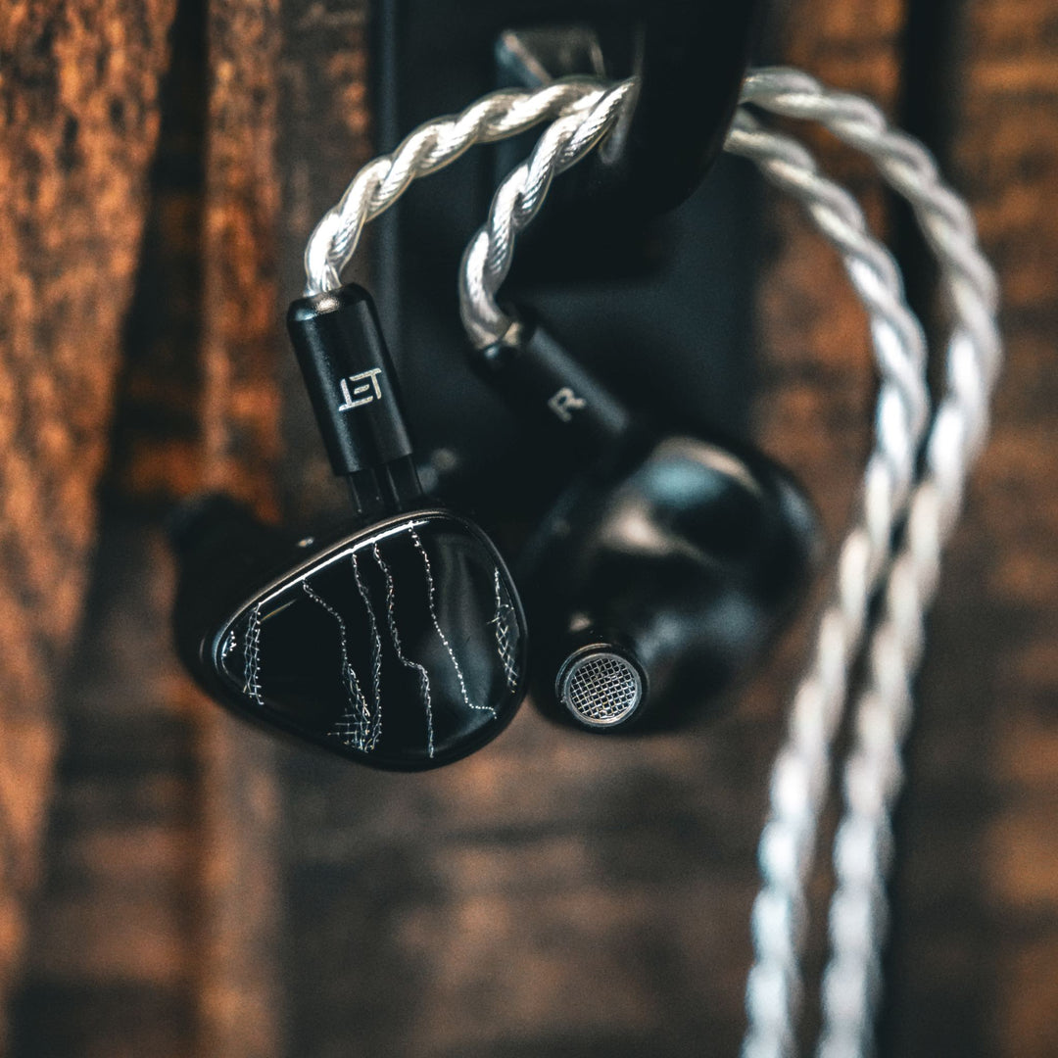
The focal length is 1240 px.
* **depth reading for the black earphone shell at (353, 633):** 7 centimetres.
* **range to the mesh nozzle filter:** 7 centimetres.
